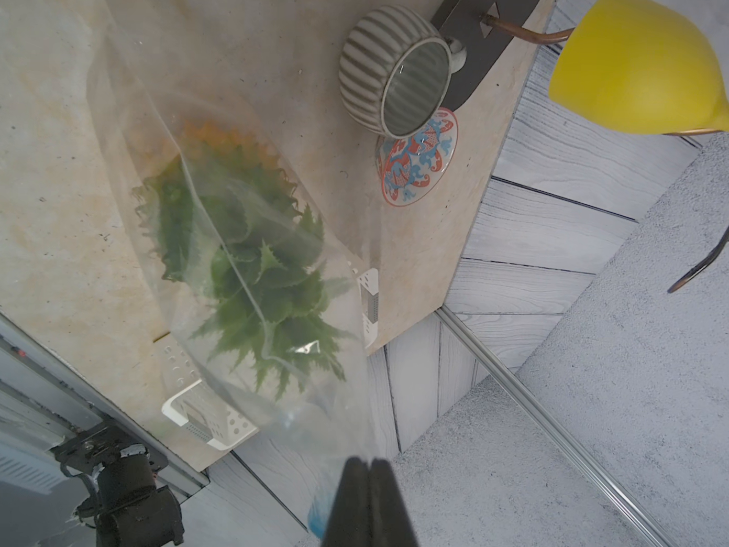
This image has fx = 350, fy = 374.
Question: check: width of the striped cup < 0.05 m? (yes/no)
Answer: no

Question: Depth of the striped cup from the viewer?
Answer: about 0.297 m

